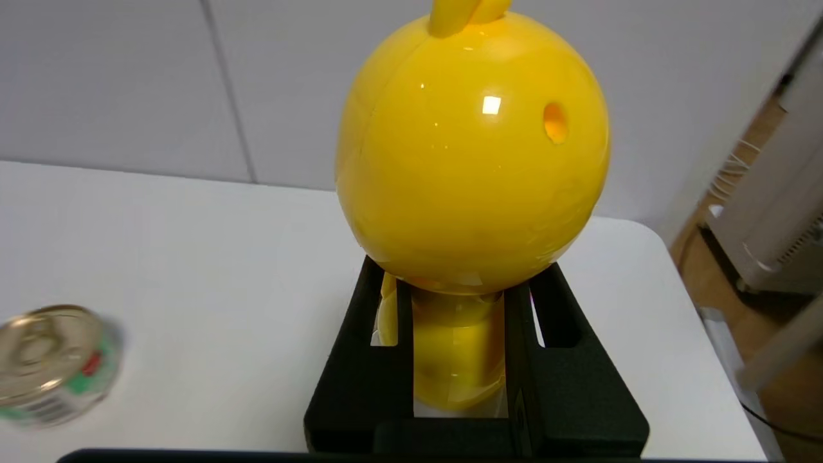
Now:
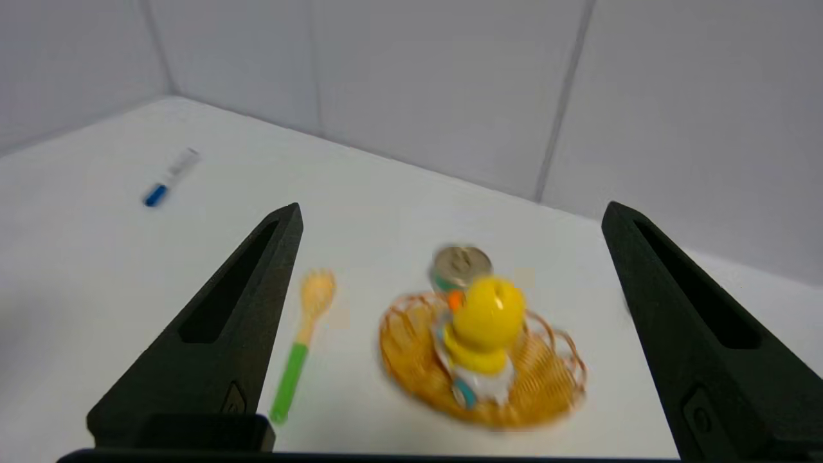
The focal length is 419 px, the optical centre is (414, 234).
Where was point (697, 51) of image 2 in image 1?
out of view
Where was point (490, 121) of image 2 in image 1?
[127, 78]
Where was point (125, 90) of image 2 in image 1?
out of view
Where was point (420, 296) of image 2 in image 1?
out of view
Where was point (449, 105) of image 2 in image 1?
[50, 60]
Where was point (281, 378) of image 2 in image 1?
out of view
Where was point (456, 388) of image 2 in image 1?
out of view
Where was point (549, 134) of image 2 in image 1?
[220, 85]
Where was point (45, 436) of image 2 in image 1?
out of view
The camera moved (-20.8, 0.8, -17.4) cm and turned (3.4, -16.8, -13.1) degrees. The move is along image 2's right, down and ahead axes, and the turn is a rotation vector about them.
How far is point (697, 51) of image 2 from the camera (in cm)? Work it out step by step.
In image 1: out of view, so can't triangulate
Depth ≈ 43.3 cm
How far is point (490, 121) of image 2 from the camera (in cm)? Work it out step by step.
In image 1: (127, 78)
Lens distortion: small
Corrected for the turn = (127, 78) rotated by (-3.4, 16.8, 13.1) degrees = (316, 84)
Disparity in x = 316 − 490 = -174 px
Pixels from centre = 316 − 414 = -98 px
Depth = (focal length × move right − pixels from centre × move ahead) ÷ disparity = (419 × (-20.8) − (-98) × (-17.4)) ÷ (-174) = (-8715.2 − 1705.2) ÷ (-174) = -10420.4 ÷ (-174) = 59.9 cm
